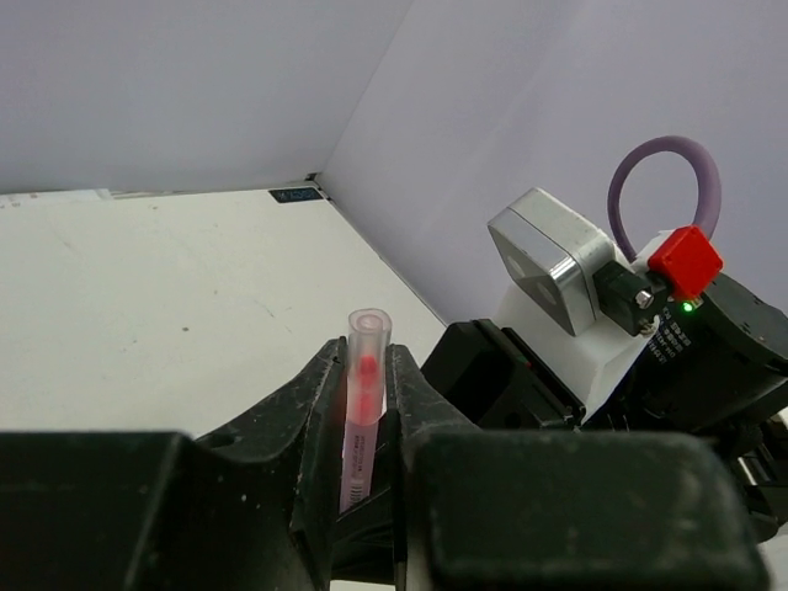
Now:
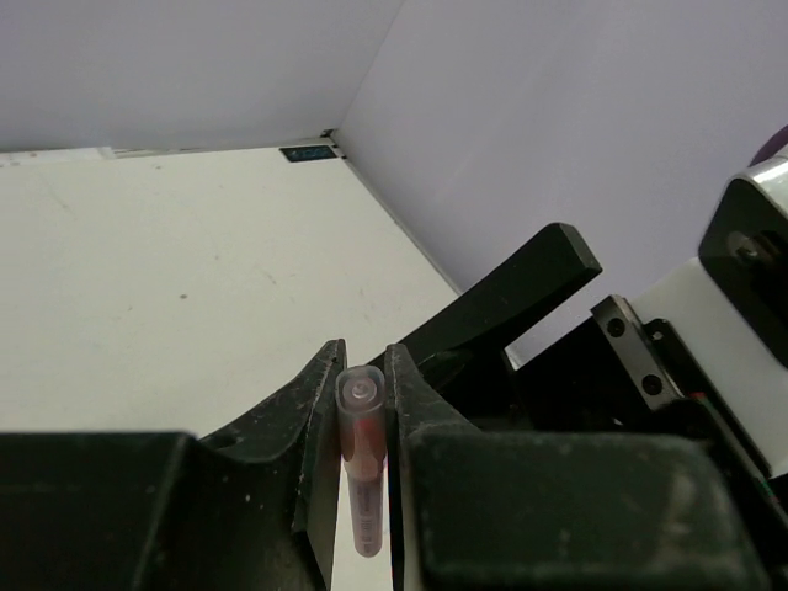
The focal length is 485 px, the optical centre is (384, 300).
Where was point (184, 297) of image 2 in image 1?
[185, 329]
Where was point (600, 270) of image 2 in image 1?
moved
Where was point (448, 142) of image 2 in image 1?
[429, 181]
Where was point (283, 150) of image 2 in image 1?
[272, 192]
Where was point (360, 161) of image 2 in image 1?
[344, 202]
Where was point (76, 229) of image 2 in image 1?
[78, 265]
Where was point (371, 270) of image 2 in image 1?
[361, 302]
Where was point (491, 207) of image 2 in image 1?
[472, 240]
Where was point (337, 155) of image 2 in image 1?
[323, 197]
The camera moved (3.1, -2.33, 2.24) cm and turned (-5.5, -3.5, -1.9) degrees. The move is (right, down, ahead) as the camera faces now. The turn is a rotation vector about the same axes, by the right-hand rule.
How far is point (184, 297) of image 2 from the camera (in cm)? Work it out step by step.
Match in image 1: (185, 329)
Lens distortion: small
Corrected for the turn = (185, 329) rotated by (5.5, 3.5, 1.9) degrees = (219, 276)
Shift in x = 219 - 184 = 35 px
Pixels from centre = 219 - 384 = -165 px
Depth = (focal length * move right - pixels from centre * move ahead) / shift = (485 * 3.1 - (-165) * 2.24) / 35 = (1503.5 - (-369.6)) / 35 = 1873.1 / 35 = 53.5 cm
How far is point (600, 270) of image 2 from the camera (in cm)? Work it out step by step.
Match in image 1: it moved, so can't triangulate
Estimated depth: about 14.8 cm
